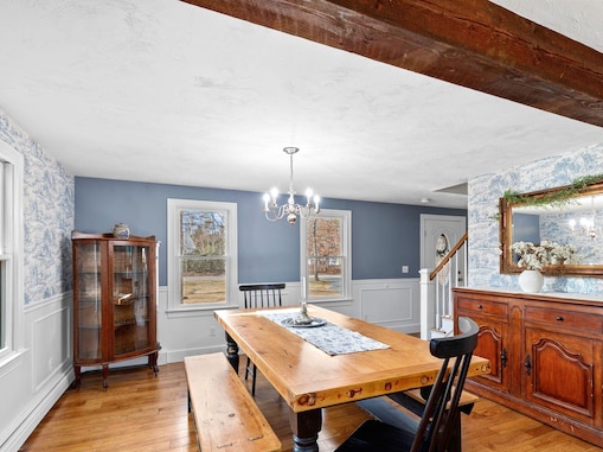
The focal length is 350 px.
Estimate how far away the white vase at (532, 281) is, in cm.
297.9
